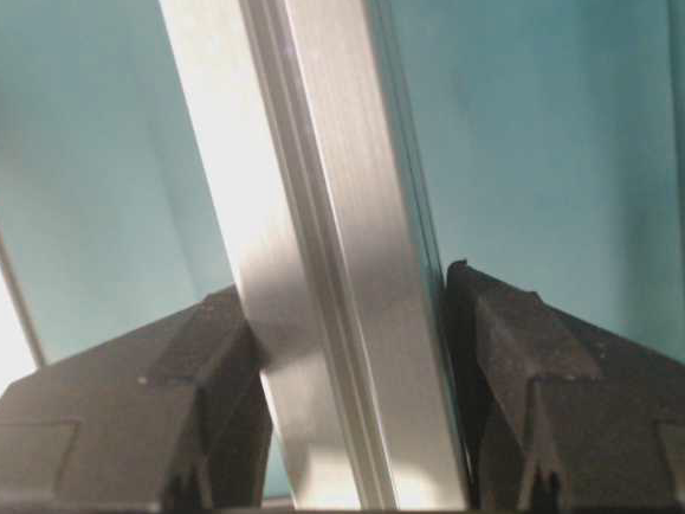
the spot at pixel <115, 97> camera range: 508 mm
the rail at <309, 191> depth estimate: 119 mm
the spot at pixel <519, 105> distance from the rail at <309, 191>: 387 mm
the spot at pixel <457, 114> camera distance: 487 mm
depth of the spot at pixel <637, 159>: 478 mm
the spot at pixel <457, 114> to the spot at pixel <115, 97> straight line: 223 mm
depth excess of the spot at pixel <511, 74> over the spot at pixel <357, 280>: 351 mm
